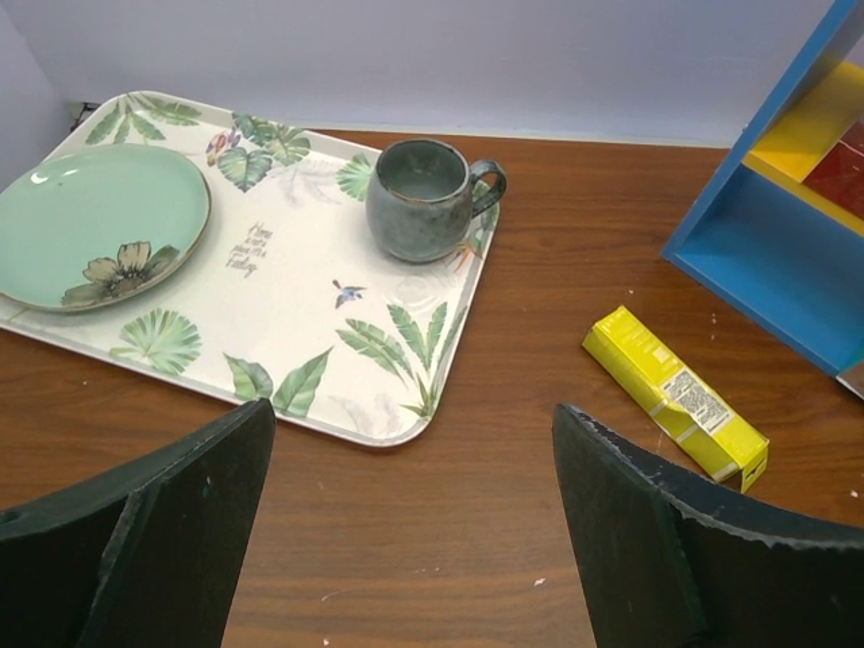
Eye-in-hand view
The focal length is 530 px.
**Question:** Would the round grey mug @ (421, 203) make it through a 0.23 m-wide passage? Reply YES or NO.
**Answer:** YES

